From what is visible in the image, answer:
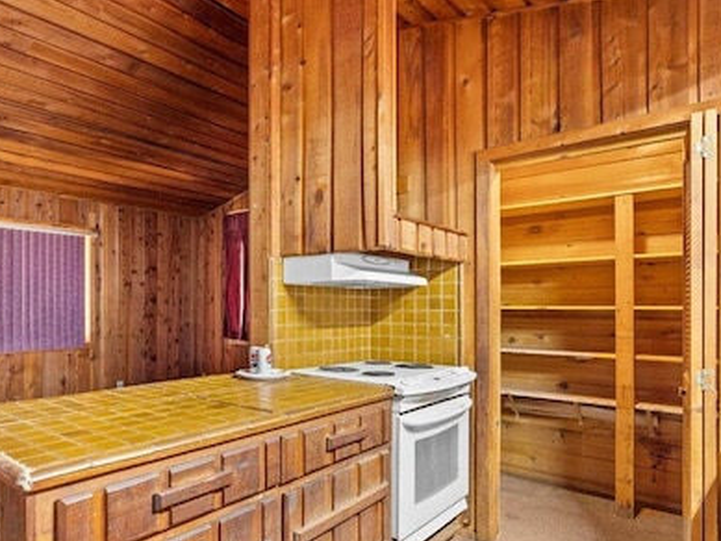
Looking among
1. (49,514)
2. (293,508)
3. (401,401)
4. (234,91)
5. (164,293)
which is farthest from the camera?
(164,293)

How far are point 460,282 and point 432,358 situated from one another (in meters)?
0.45

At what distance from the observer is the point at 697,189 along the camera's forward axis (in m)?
2.31

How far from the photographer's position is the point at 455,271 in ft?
10.1

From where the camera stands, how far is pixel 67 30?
2772 millimetres

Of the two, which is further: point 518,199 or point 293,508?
point 518,199

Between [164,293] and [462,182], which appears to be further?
[164,293]

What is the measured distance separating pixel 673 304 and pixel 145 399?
10.8 ft

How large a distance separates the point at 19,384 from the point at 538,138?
4517 millimetres

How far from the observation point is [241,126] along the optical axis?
438 cm

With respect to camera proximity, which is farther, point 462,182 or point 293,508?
point 462,182

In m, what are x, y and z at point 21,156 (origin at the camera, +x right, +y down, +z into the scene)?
(-2.61, -0.89, 3.83)

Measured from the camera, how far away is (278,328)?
2548 millimetres

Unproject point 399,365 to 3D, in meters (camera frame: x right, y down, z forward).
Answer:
(0.20, 0.53, 3.00)

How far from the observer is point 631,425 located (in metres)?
3.59

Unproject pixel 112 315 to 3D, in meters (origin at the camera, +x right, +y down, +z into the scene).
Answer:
(-2.57, 0.47, 5.19)

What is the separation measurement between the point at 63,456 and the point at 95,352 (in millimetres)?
4432

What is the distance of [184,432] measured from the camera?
1.35 metres

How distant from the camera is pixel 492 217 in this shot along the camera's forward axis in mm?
3007

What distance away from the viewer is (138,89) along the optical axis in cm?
344

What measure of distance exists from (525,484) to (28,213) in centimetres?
463

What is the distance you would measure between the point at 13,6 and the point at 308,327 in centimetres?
219

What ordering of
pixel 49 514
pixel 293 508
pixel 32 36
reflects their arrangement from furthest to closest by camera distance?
pixel 32 36
pixel 293 508
pixel 49 514
